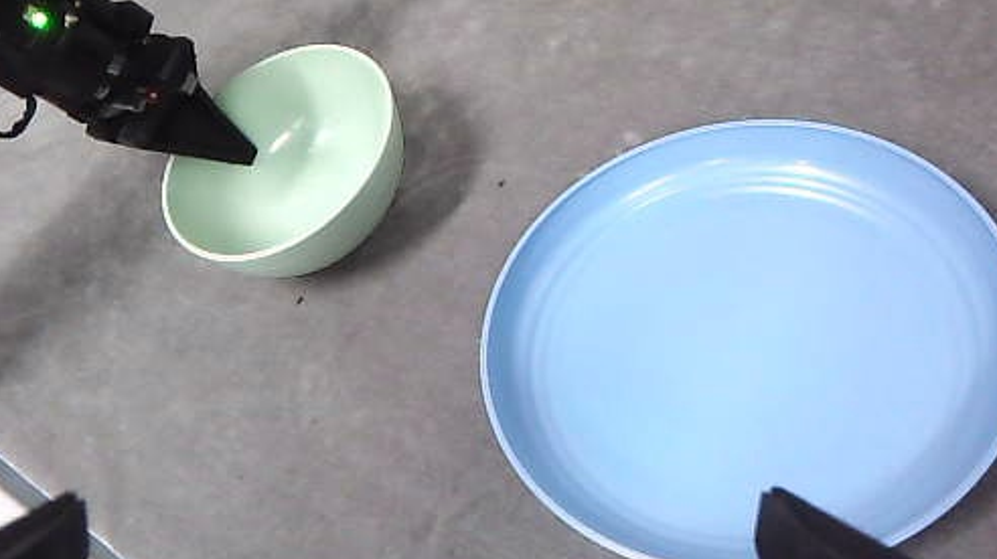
Do we move right or left to line up with the blue plate at pixel (758,343)?
Answer:
Right
How far should I advance the hand so its fingertips are level with the blue plate at pixel (758,343)? In cm, please. No need to be exact.
Answer:
Approx. 23 cm
